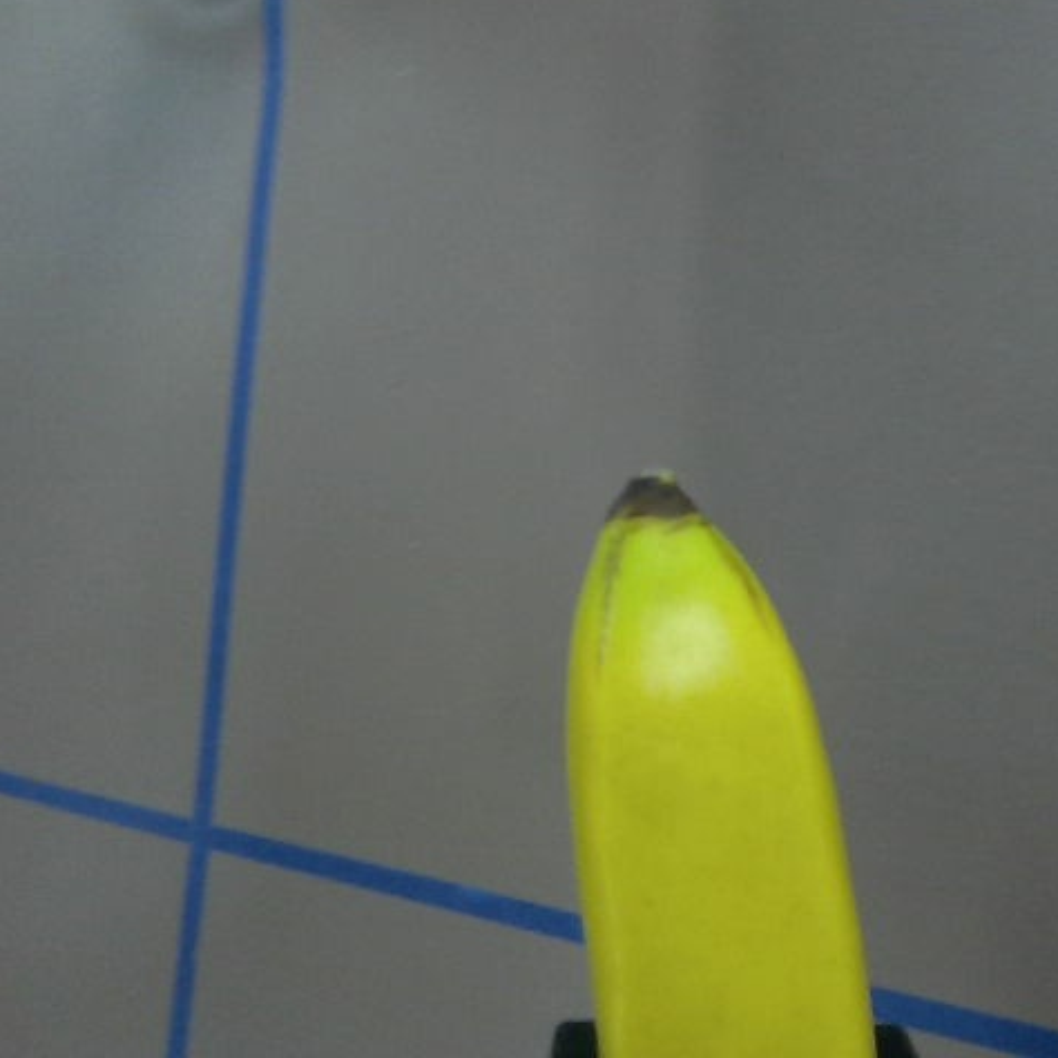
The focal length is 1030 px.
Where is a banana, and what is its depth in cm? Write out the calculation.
Location: (713, 862)
Edges: (570, 790), (824, 756)
Size in the image = sqrt((824 - 570)^2 + (790 - 756)^2) = 256 px
Physical size: about 3.4 cm
Distance = focal length * physical size / size in the image = 1030 * 3.4 / 256 = 13.7 cm
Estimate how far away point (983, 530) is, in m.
0.323
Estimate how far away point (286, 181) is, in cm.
44.1
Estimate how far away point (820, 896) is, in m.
0.127
